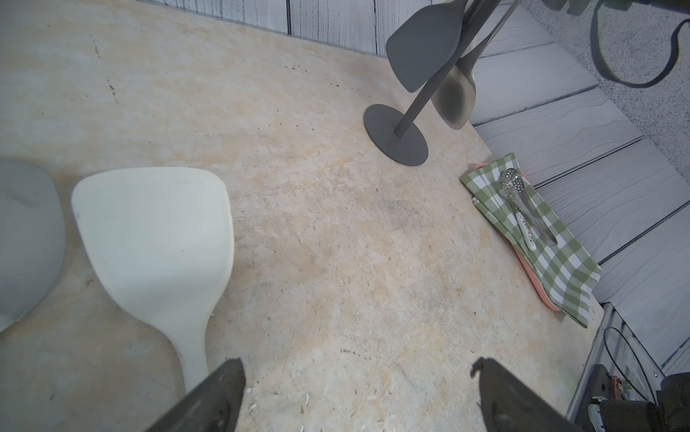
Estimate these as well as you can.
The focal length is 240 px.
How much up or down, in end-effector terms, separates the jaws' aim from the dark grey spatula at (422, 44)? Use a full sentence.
Measured in the wrist cam image, the dark grey spatula at (422, 44)'s vertical distance from the end effector's aim line is 14.6 centimeters up.

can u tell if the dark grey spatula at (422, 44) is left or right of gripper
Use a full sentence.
To line up with the dark grey spatula at (422, 44), the gripper must shift right.

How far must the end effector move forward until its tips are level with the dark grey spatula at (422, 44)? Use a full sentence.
Along the tool axis, the dark grey spatula at (422, 44) sits beyond the tool tip by 31.1 centimeters.

